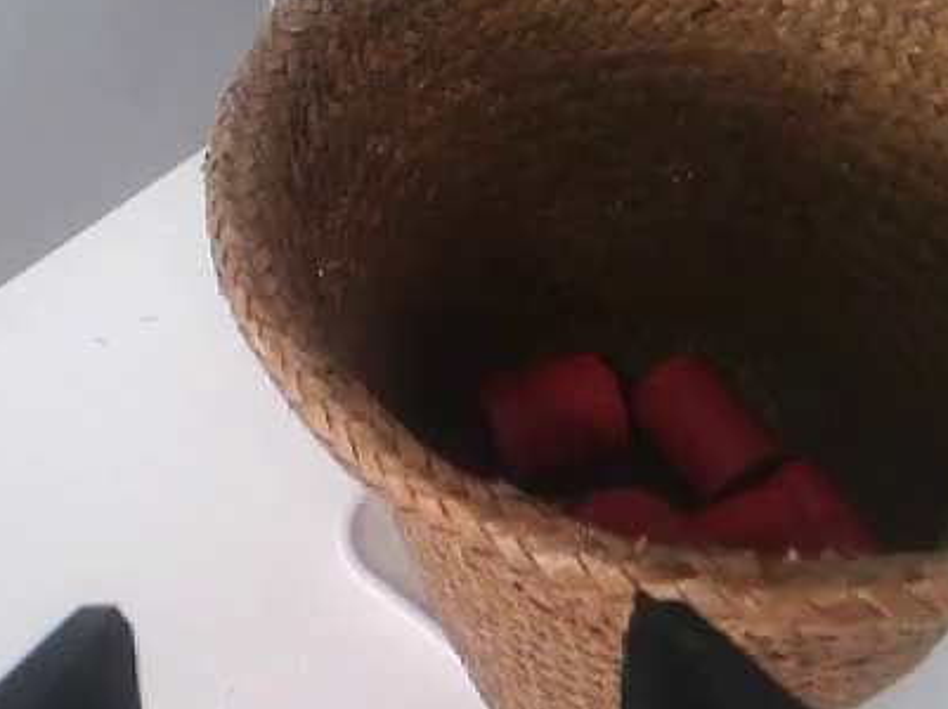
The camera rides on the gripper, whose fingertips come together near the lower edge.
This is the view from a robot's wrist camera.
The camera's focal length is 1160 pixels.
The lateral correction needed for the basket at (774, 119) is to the right.
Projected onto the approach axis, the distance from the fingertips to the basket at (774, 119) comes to 0.312 m.
